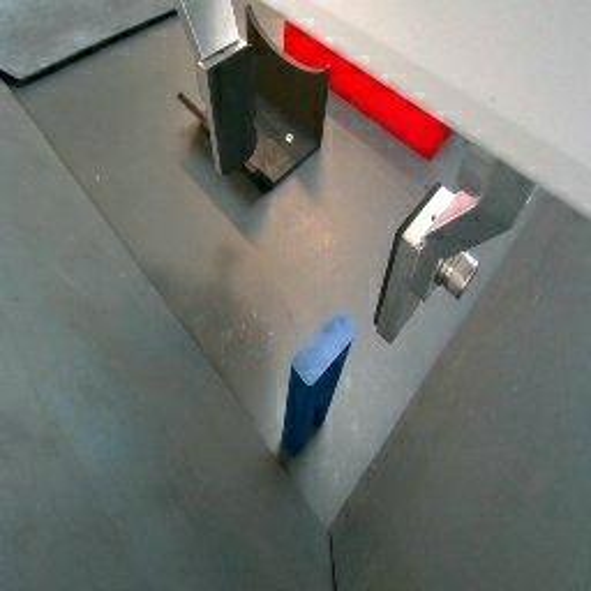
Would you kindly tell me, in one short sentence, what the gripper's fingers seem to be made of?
They seem to be mostly made of silvery metal, with dark pads on their inner faces.

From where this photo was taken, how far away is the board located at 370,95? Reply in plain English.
The range from the camera to the board located at 370,95 is 43.0 centimetres.

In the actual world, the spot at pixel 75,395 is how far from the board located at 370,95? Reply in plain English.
The spot at pixel 75,395 and the board located at 370,95 sit about 38.9 centimetres from each other.

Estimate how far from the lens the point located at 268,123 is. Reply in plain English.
The range from the camera to the point located at 268,123 is 41.6 centimetres.

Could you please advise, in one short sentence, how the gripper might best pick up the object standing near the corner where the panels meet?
Close the fingers gently on its two broad sides and lift it straight up, keeping clear of the panels beside it.

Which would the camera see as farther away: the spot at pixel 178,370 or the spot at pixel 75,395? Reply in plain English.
Looking at the spot at pixel 178,370 and the spot at pixel 75,395, the one further back is the spot at pixel 178,370.

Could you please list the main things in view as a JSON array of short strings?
["two gripper fingers", "blue block-like object", "dark curved holder-like object", "red strip-like object", "grey surface", "grey panels"]

